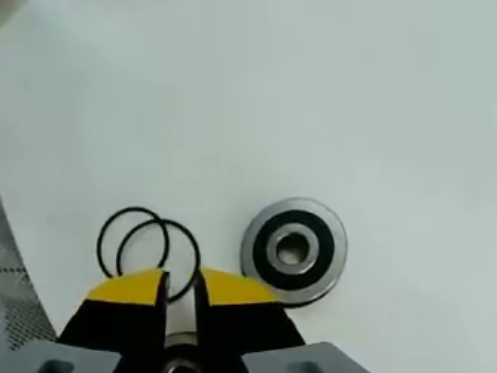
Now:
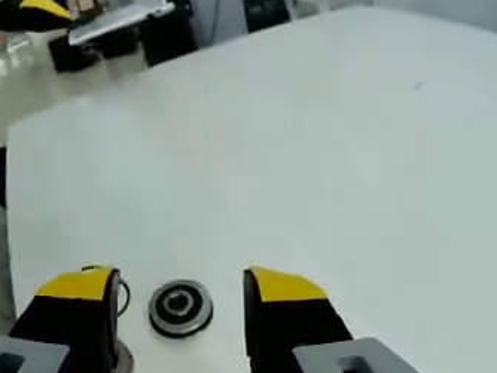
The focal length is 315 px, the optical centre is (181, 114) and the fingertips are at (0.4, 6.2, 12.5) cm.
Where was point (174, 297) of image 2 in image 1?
[285, 239]
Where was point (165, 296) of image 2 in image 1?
[268, 237]
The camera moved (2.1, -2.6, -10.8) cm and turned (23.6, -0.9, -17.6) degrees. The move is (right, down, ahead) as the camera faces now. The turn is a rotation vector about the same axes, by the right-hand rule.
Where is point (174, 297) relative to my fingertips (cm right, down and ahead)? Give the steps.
Match in image 1: (285, 239)
Lens distortion: large, but it mostly cancels out here
Without the rotation = (285, 239) rotated by (-23.6, 0.9, 17.6) degrees = (245, 473)
Shift in y = 473 - 297 = 176 px
Pixels from centre = 473 - 114 = 359 px
Depth = (focal length * move down - pixels from centre * move ahead) / shift = (315 * (-2.6) - 359 * (-10.8)) / 176 = (-819 - (-3877.2)) / 176 = 3058.2 / 176 = 17.4 cm
Right of the camera ~ -0.4 cm
Down from the camera ~ 11.5 cm
From the fingertips = (right, down, depth) - fingertips = (-0.4, 11.5, 17.4) - (0.4, 6.2, 12.5) = (-0.8, 5.3, 4.9) cm
If I closed now, would that point be between the fingertips? no
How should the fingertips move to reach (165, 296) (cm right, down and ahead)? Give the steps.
Match in image 1: (268, 237)
Lens distortion: large, but it mostly cancels out here
Without the rotation = (268, 237) rotated by (-23.6, 0.9, 17.6) degrees = (224, 460)
Shift in y = 460 - 296 = 164 px
Pixels from centre = 460 - 114 = 346 px
Depth = (focal length * move down - pixels from centre * move ahead) / shift = (315 * (-2.6) - 346 * (-10.8)) / 164 = (-819 - (-3736.8)) / 164 = 2917.8 / 164 = 17.8 cm
Right of the camera ~ -1.0 cm
Down from the camera ~ 11.7 cm
From the fingertips = (right, down, depth) - fingertips = (-1.0, 11.7, 17.8) - (0.4, 6.2, 12.5) = (-1.4, 5.5, 5.3) cm
If I closed now, would that point be between the fingertips? no
